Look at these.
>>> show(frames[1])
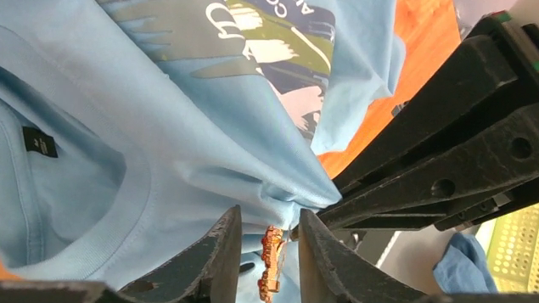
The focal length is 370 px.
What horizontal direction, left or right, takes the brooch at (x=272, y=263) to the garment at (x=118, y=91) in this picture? left
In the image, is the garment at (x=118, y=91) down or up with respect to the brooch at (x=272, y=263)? up
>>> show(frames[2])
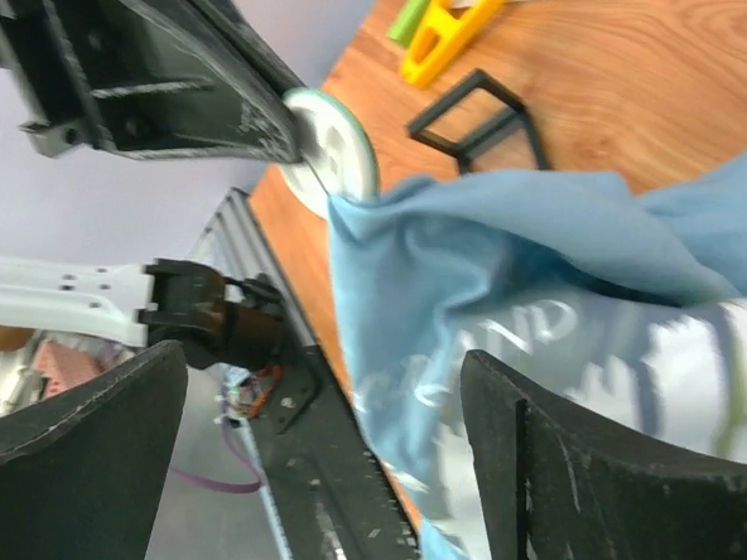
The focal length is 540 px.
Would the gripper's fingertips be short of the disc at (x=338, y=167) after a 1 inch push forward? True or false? true
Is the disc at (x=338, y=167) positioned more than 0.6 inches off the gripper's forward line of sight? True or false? true
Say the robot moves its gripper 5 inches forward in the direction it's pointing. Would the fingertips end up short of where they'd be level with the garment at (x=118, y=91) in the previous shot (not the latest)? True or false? false
